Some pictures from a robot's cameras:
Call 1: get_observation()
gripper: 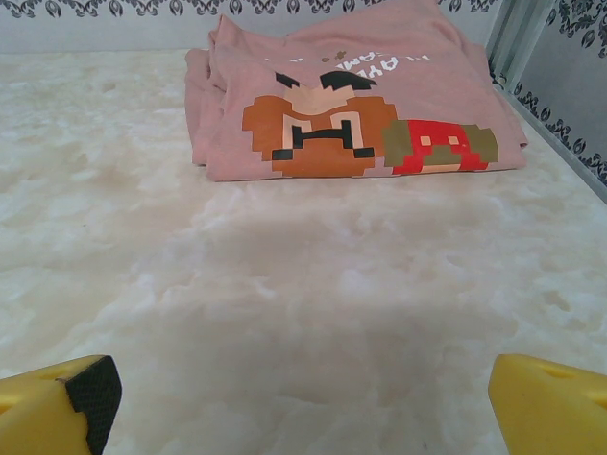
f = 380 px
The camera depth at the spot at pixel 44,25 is 38 centimeters.
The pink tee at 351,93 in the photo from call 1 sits 27 centimeters from the camera.
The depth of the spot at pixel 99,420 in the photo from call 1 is 9 centimeters.
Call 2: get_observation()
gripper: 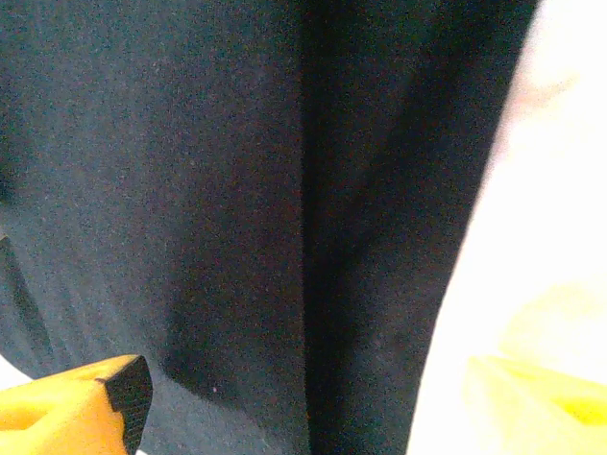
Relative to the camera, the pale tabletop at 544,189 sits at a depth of 9 centimeters.
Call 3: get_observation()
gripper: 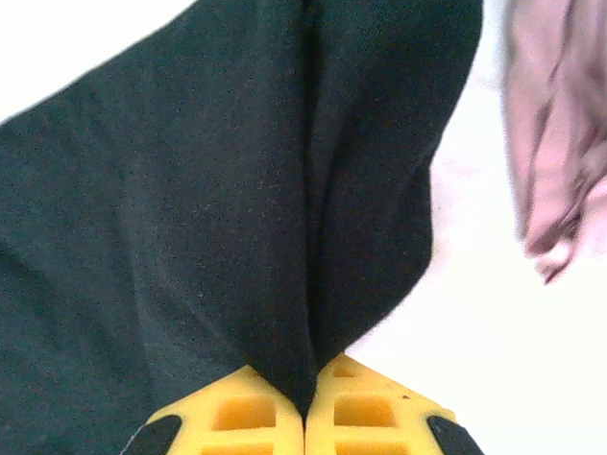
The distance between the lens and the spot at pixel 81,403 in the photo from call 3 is 22 centimeters.
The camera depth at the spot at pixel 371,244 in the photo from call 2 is 10 centimeters.
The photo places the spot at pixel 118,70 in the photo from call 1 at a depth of 37 centimeters.
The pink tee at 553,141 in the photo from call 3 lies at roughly 20 centimeters from the camera.
